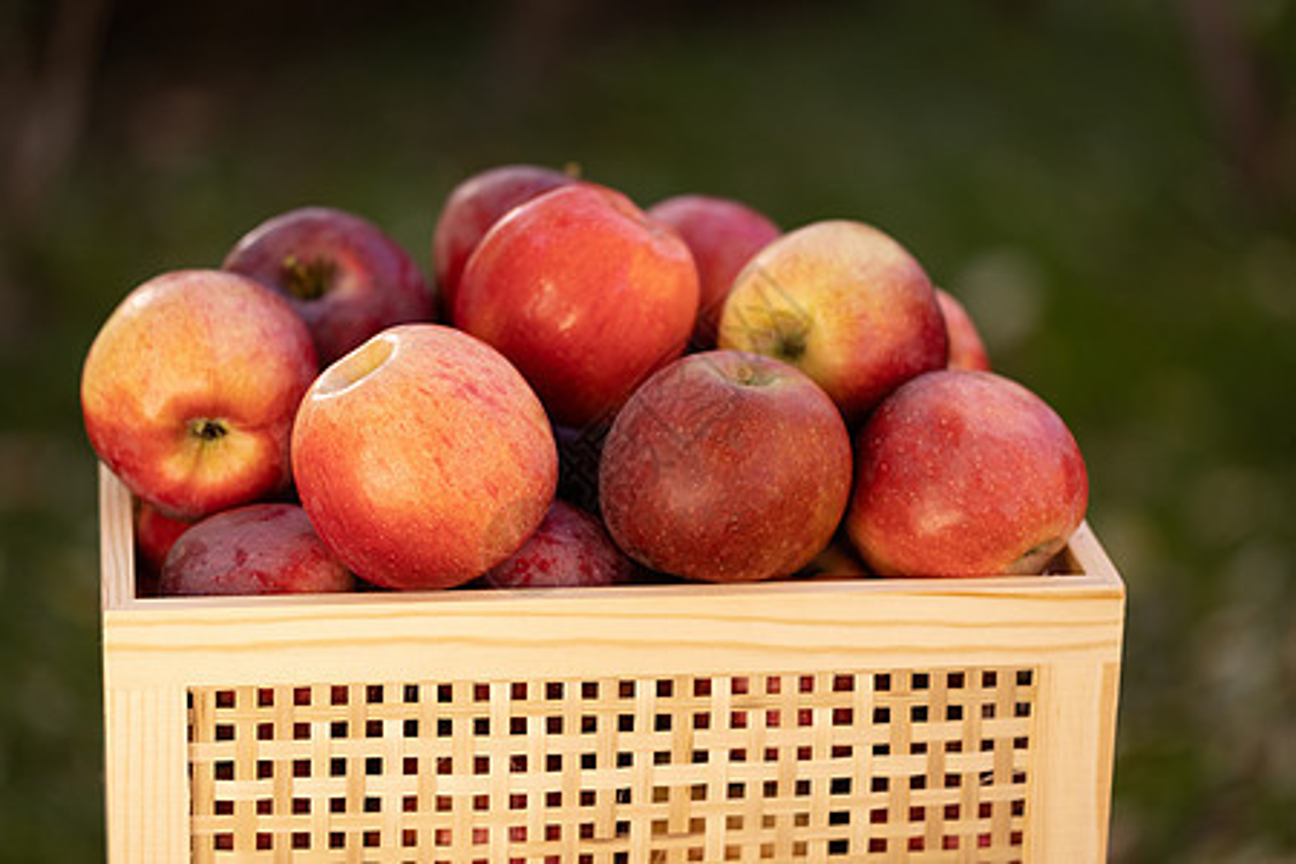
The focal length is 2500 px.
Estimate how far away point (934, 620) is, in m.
0.702
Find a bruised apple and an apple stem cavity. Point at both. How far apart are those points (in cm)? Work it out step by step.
Bruised apple: pixel (424, 459), depth ≈ 69.9 cm
Apple stem cavity: pixel (355, 367), depth ≈ 71.6 cm
Gap across the image ≈ 3.4 cm
Depth gap = 71.6 − 69.9 = 1.7 cm
Straight-line distance = √(gap across the image² + depth gap²) = √(3.4² + 1.7²) = 3.8 cm
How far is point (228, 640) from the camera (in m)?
0.673
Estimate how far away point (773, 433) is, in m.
0.707
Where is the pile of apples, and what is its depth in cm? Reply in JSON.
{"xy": [565, 407], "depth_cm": 79.4}
